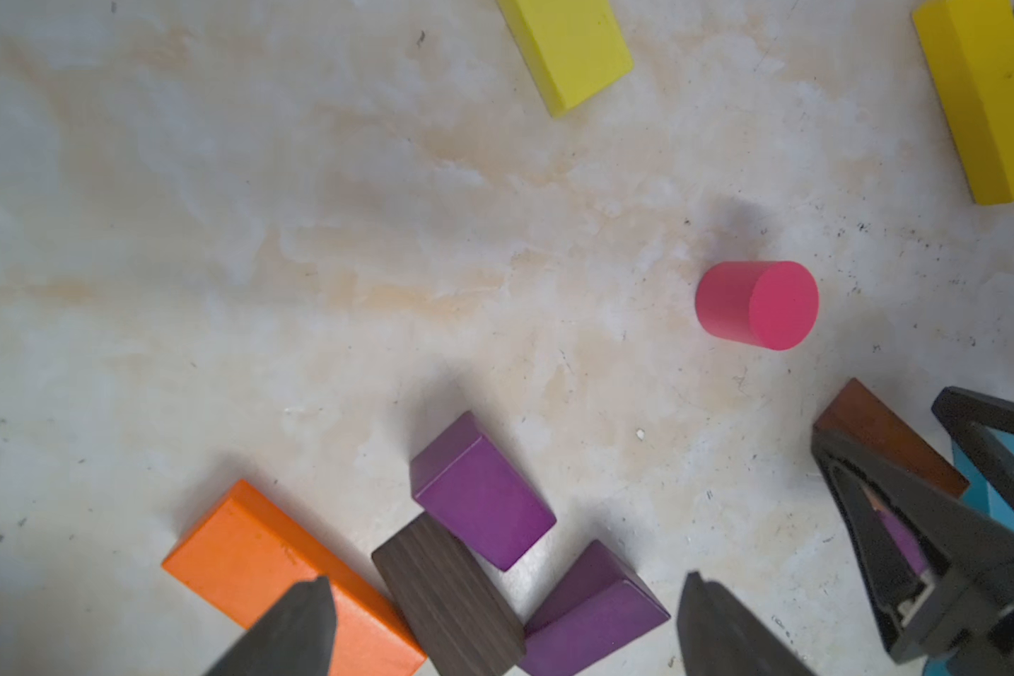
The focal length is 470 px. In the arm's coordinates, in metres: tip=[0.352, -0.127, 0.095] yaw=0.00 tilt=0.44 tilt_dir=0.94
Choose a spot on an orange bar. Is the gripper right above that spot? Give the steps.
Orange bar: at (243, 556)
Going straight down, the gripper lands at: (443, 471)
Gap right in the image ≈ -0.062 m
Gap up in the image ≈ -0.024 m
Image right, in the arm's axes = (cos(yaw), sin(yaw)) = (cos(0.00), sin(0.00)) = (1.000, 0.000)
Image up, in the arm's axes = (-sin(yaw), cos(yaw)) = (0.000, 1.000)
Move = gap right · image right + gap up · image up = -0.062 · (1.000, 0.000) + (-0.024) · (0.000, 1.000) = (-0.062, -0.024) m
New position = tip + move = (0.352, -0.127) + (-0.062, -0.024) = (0.290, -0.151) m
Distance to move = √((-0.062)² + (-0.024)²) = 0.066 m
Lined up (within 0.02 m)? 0.066 ≥ 0.02, so no
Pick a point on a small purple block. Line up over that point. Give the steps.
Small purple block: at (469, 486)
Going straight down, the gripper lands at: (443, 471)
Gap right in the image ≈ 0.010 m
Gap up in the image ≈ -0.007 m
Image right, in the arm's axes = (cos(yaw), sin(yaw)) = (cos(0.00), sin(0.00)) = (1.000, 0.000)
Image up, in the arm's axes = (-sin(yaw), cos(yaw)) = (0.000, 1.000)
Move = gap right · image right + gap up · image up = 0.010 · (1.000, 0.000) + (-0.007) · (0.000, 1.000) = (0.010, -0.007) m
New position = tip + move = (0.352, -0.127) + (0.010, -0.007) = (0.362, -0.134) m
Distance to move = √(0.010² + (-0.007)²) = 0.012 m
Already lined up (within 0.02 m)? 0.012 < 0.02, so yes
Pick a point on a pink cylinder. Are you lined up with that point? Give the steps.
Pink cylinder: at (756, 300)
Going straight down, the gripper lands at: (443, 471)
Gap right in the image ≈ 0.110 m
Gap up in the image ≈ 0.051 m
Image right, in the arm's axes = (cos(yaw), sin(yaw)) = (cos(0.00), sin(0.00)) = (1.000, 0.000)
Image up, in the arm's axes = (-sin(yaw), cos(yaw)) = (0.000, 1.000)
Move = gap right · image right + gap up · image up = 0.110 · (1.000, 0.000) + 0.051 · (0.000, 1.000) = (0.110, 0.051) m
New position = tip + move = (0.352, -0.127) + (0.110, 0.051) = (0.462, -0.076) m
Distance to move = √(0.110² + 0.051²) = 0.121 m
Lined up (within 0.02 m)? 0.121 ≥ 0.02, so no
